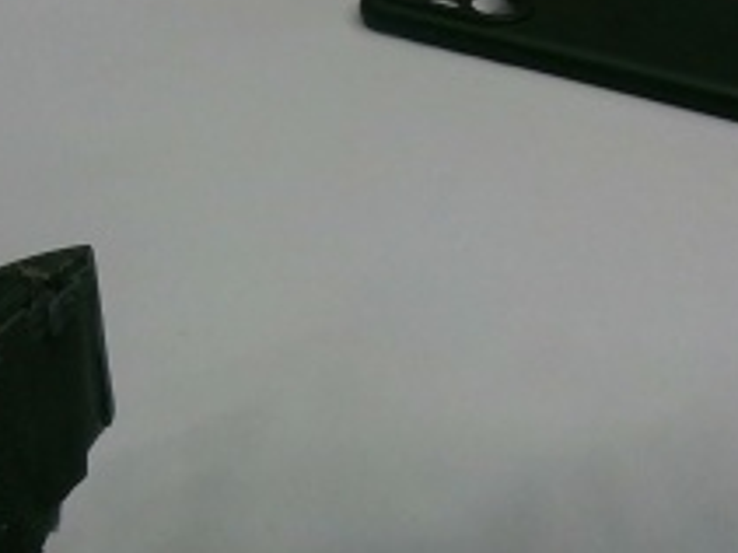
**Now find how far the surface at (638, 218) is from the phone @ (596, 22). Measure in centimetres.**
9.5

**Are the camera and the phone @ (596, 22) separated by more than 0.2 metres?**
yes

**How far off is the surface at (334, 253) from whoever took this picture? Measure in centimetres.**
20.7

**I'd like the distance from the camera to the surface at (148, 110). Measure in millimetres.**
252

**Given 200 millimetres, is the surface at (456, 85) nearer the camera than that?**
no

